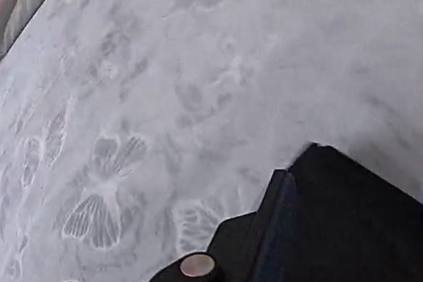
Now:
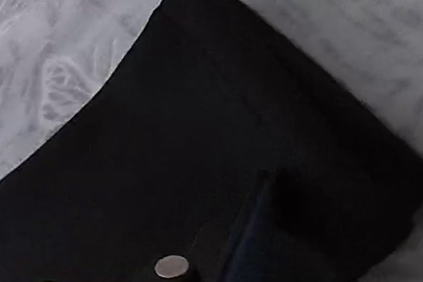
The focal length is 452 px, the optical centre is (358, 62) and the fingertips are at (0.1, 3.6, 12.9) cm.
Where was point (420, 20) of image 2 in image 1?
out of view
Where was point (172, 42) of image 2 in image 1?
[296, 192]
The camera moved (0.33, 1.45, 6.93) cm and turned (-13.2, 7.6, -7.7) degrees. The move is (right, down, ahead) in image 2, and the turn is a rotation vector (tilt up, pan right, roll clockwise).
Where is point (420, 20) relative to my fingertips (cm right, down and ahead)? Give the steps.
Match in image 1: out of view, so can't triangulate
Depth ≈ 15.1 cm
Right of the camera = (x − centre x) × depth ÷ focal length = (420 − 358) × 15.1 ÷ 452 = 2.1 cm
Down from the camera = (y − centre y) × depth ÷ focal length = (20 − 62) × 15.1 ÷ 452 = -1.4 cm
Offset = (right, down, depth) − fingertips = (2.1, -1.4, 15.1) − (0.1, 3.6, 12.9) = (2.0, -5.0, 2.2) cm
Is that point where the fingertips would close? no
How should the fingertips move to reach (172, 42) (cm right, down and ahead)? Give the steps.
Match in image 1: (296, 192)
Lens distortion: too large to triangulate
Depth ≈ 15.9 cm
Right of the camera ≈ -7.0 cm
Down from the camera ≈ -0.8 cm
Offset = (right, down, depth) − fingertips = (-7.0, -0.8, 15.9) − (0.1, 3.6, 12.9) = (-7.1, -4.4, 3.0) cm
Is that point where the fingertips would close? no
